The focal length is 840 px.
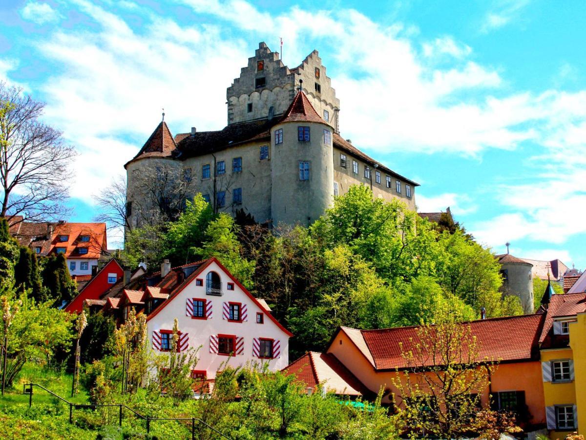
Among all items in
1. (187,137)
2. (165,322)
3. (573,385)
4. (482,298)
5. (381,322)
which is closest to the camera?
(573,385)

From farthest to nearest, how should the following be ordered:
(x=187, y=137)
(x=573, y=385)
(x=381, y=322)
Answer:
(x=187, y=137)
(x=381, y=322)
(x=573, y=385)

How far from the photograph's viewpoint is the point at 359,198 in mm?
59062

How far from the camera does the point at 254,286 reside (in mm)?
52031

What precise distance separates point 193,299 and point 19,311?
10.5 meters

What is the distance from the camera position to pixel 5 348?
2764 cm

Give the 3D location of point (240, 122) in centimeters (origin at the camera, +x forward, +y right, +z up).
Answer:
(7425, -457, 852)

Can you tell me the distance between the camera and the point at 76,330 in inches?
1357

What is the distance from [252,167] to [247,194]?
2.21m

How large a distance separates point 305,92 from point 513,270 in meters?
24.9

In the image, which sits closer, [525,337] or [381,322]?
[525,337]

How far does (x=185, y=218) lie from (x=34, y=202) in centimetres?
1539

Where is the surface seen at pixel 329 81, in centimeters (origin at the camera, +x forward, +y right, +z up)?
(7594, 327, 1240)

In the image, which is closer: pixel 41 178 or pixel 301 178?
pixel 41 178

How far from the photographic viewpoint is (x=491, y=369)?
30453mm

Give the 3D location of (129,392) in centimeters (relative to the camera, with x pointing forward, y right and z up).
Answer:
(2917, -564, -596)

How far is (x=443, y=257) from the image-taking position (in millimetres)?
58000

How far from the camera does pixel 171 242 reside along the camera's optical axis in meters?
60.8

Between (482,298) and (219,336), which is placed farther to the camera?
(482,298)

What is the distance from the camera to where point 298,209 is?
61.4m

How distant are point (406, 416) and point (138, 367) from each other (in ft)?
33.7

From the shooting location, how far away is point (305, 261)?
5356 cm

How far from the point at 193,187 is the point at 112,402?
44382 mm
